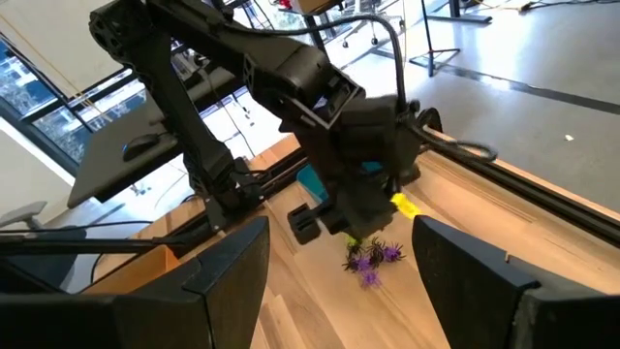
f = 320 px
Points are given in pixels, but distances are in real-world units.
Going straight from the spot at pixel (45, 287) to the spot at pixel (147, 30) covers 49 cm.
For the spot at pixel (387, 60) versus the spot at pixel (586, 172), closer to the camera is the spot at pixel (586, 172).
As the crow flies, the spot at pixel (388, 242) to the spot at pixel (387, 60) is 275 cm.
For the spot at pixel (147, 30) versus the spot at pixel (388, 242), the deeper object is the spot at pixel (388, 242).
